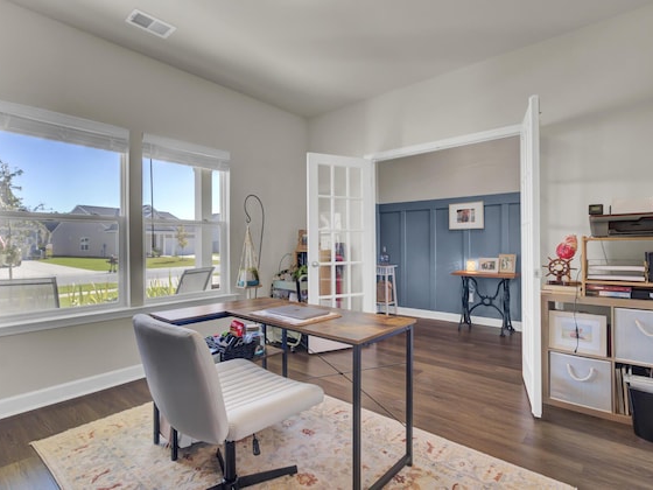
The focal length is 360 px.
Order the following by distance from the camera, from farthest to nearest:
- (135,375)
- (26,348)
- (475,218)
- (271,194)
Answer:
(475,218) → (271,194) → (135,375) → (26,348)

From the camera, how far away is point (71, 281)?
2732mm

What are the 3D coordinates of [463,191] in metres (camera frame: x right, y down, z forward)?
(1.94, -0.76, 5.17)

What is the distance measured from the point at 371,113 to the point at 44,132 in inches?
118

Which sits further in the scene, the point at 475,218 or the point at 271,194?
the point at 475,218

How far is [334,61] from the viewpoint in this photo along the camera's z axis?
3.26 meters

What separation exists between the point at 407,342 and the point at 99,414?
2106 millimetres

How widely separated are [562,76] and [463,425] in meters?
2.70

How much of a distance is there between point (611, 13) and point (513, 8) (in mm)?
713

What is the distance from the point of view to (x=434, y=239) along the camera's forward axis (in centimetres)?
545

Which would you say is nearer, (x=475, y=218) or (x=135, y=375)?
(x=135, y=375)

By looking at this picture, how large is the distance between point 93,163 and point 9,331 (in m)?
1.33

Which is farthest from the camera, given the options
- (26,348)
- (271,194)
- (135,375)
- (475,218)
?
(475,218)

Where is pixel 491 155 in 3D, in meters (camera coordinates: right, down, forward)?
(2.23, -1.21, 4.92)

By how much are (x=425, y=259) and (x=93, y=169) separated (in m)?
4.41

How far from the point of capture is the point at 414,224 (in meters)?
5.66

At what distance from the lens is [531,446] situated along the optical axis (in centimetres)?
206

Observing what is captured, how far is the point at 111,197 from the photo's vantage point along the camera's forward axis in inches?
115

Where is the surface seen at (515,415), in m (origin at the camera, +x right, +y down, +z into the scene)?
(1.25, 1.13, 2.40)

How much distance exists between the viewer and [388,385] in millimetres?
2917

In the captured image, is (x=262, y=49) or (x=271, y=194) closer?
(x=262, y=49)

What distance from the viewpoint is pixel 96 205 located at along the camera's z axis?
9.26ft

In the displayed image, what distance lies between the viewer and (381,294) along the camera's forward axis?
18.0 ft
